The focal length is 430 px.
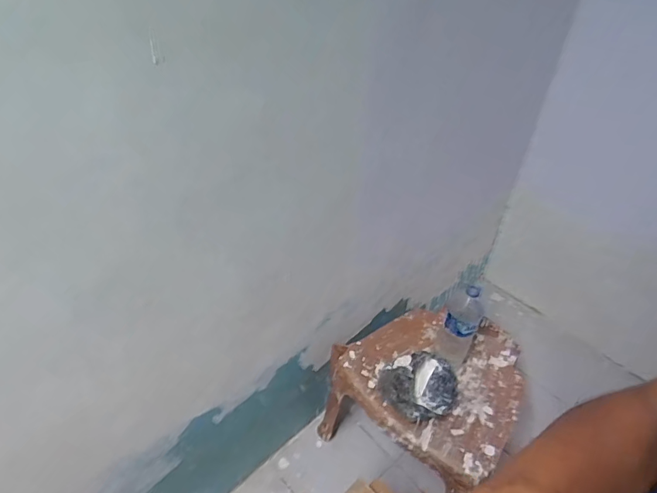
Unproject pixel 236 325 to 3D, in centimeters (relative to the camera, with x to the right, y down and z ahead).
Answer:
(-20.4, 17.6, 94.7)

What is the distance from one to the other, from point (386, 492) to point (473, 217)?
0.84m

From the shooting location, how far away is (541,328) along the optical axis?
173.8 cm

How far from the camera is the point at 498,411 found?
1.09 meters

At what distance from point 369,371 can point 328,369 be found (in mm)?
206

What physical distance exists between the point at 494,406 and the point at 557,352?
791 mm

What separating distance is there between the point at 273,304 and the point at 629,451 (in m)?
0.79

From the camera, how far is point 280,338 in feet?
3.52

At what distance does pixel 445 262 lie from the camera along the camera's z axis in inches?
57.63

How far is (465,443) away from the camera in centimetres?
100.9

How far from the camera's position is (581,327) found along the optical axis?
168.0 cm

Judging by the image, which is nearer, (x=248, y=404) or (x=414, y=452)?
(x=414, y=452)

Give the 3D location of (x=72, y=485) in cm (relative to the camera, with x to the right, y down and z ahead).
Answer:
(-48.5, 45.1, 80.8)

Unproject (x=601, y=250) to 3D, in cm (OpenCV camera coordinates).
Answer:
(92.3, 1.3, 144.4)

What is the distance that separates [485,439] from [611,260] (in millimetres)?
858

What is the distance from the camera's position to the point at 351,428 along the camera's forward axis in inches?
55.88

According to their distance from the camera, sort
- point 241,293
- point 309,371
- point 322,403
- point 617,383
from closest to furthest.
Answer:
point 241,293 < point 309,371 < point 322,403 < point 617,383

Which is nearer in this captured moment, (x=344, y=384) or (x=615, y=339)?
(x=344, y=384)

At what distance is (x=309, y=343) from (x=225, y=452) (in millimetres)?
381

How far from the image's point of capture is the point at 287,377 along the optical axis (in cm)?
118.0

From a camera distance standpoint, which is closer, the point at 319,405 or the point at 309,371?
the point at 309,371

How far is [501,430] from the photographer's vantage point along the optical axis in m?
1.04

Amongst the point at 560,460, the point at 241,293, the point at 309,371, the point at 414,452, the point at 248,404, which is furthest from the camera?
the point at 309,371
